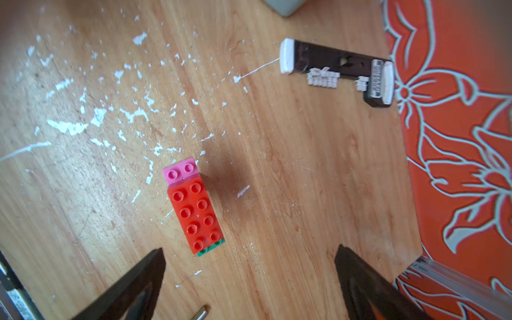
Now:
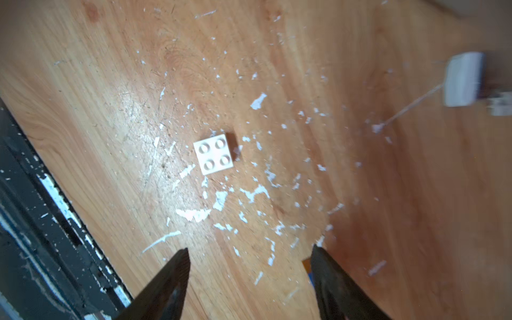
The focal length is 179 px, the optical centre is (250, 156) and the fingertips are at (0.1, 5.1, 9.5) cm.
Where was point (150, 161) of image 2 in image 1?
[21, 67]
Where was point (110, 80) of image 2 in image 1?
out of view
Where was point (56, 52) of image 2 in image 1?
out of view
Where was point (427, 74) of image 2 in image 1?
[268, 49]
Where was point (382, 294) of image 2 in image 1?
[248, 214]
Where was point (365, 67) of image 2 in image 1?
[226, 34]
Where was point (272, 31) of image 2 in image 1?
out of view
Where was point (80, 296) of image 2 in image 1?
out of view
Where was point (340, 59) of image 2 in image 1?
[207, 24]
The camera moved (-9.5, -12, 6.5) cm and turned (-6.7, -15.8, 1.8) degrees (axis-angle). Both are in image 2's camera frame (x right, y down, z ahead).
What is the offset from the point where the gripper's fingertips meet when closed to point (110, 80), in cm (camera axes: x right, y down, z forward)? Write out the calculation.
In image 1: out of view, so can't triangulate
Estimated depth ≈ 17.8 cm
Right of the camera ≈ -13.9 cm
Down from the camera ≈ -7.0 cm
Offset = (right, down, depth) − fingertips = (-13.9, -7.0, 17.8) − (0.1, 5.1, 9.5) = (-14.0, -12.1, 8.3) cm
Between the fingers? no
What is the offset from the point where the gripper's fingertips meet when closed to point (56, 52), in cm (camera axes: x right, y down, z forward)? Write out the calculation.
In image 1: out of view, so can't triangulate
Estimated depth ≈ 17.1 cm
Right of the camera ≈ -18.6 cm
Down from the camera ≈ -9.2 cm
Offset = (right, down, depth) − fingertips = (-18.6, -9.2, 17.1) − (0.1, 5.1, 9.5) = (-18.7, -14.3, 7.6) cm
Between the fingers? no
